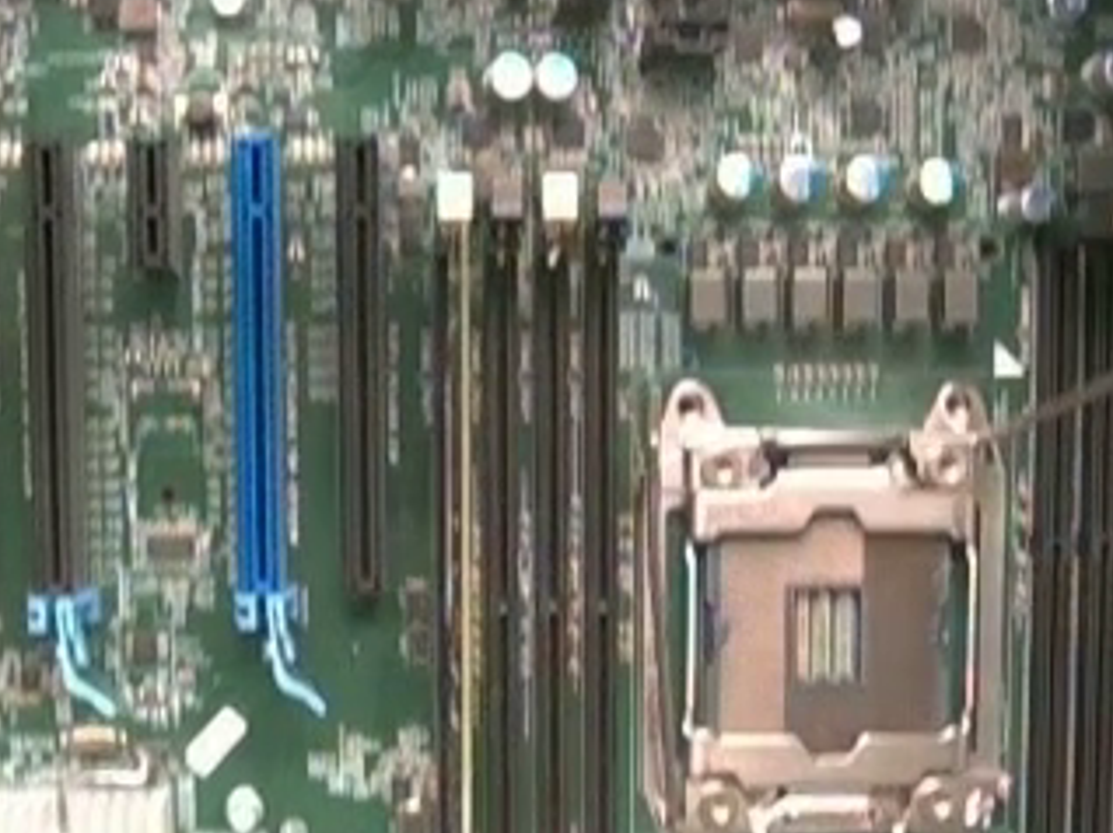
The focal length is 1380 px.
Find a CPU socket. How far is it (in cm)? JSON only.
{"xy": [820, 596], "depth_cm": 28.8}
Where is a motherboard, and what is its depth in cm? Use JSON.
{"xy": [502, 484], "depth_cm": 28.5}
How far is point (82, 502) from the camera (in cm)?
28.0
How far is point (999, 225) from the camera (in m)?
0.29
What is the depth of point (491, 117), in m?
0.28
